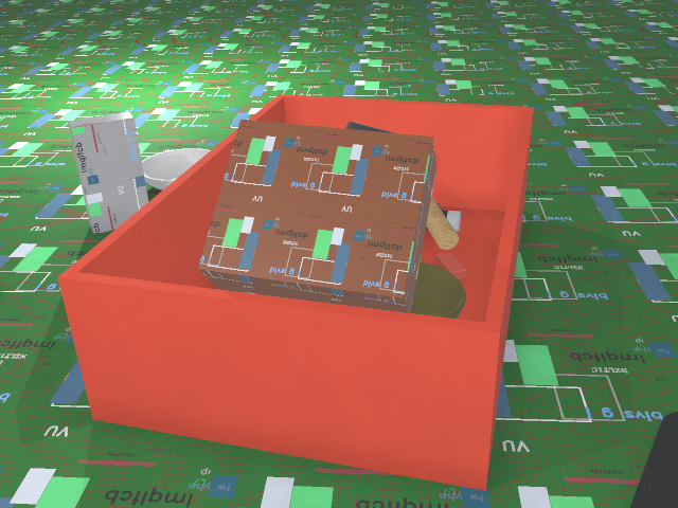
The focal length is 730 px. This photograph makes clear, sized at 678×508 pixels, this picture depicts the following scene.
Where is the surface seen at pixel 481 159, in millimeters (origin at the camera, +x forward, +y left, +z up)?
(1122, -219, 146)

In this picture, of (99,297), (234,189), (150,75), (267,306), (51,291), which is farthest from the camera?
(150,75)

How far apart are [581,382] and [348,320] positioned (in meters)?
0.318

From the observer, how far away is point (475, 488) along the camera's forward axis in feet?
2.145

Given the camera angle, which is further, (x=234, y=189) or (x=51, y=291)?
(x=51, y=291)

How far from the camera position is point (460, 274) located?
965mm

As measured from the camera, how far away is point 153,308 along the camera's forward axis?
0.657 meters

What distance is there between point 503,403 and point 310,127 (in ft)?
1.132

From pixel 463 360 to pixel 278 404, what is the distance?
0.184 meters

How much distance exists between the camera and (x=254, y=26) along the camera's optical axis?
8.272ft

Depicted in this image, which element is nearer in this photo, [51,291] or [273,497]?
[273,497]

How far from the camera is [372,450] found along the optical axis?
66.6 centimetres

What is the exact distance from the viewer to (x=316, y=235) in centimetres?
68.1

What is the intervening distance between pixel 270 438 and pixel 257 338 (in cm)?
11.6

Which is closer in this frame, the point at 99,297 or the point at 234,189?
the point at 99,297

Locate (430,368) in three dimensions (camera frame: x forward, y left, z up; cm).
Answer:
(60.5, -7.6, -9.5)

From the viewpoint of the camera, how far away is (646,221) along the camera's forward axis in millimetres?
1112

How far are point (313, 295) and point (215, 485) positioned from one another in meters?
0.195

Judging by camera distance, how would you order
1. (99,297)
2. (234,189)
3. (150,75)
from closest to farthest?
1. (99,297)
2. (234,189)
3. (150,75)

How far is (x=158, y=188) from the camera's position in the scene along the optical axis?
1.255 meters

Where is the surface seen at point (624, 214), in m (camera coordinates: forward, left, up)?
(1.137, -0.445, 0.062)

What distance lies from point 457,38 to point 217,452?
72.65 inches

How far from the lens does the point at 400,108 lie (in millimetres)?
1119
